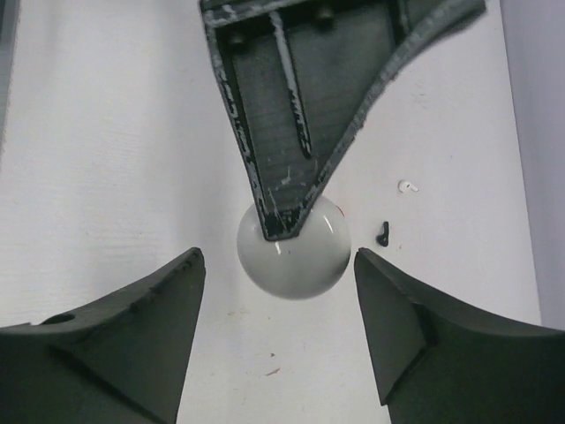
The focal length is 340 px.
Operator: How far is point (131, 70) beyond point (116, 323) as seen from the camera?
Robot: It's 24.8 cm deeper.
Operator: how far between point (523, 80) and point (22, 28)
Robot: The distance is about 73.2 cm.
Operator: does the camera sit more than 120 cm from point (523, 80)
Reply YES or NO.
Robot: NO
